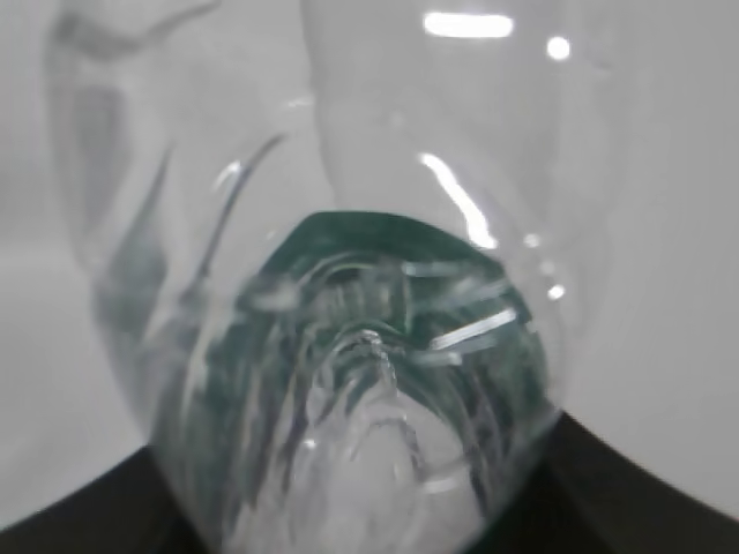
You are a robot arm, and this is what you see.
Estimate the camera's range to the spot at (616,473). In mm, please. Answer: 75 millimetres from the camera.
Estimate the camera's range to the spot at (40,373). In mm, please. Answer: 213 millimetres from the camera.
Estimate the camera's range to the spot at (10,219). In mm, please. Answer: 211 millimetres from the camera.
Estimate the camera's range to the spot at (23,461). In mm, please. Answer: 201 millimetres from the camera.
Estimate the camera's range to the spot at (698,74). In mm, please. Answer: 349 millimetres from the camera.
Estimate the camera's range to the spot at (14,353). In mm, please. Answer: 204 millimetres from the camera.
